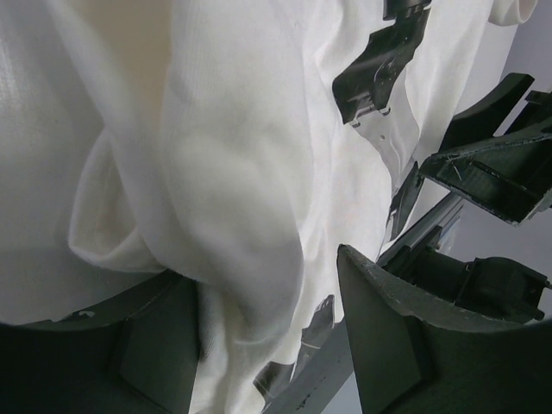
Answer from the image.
Estimate the distance from the camera to pixel <178, 177>. Tell me briefly.
=> The z-distance from the camera to pixel <178, 177> is 9.3 cm.
What's the camera depth reading for pixel <536, 232>? Tell me briefly.
=> The depth of pixel <536, 232> is 64.9 cm.
How far is pixel <121, 68> from where the picture was taken? Answer in a sentence.
=> From the viewpoint of this photo, pixel <121, 68> is 8.7 cm away.
In this picture, how far from the camera is pixel <411, 393>? Tell me briefly.
=> The camera sees pixel <411, 393> at a depth of 6.8 cm.
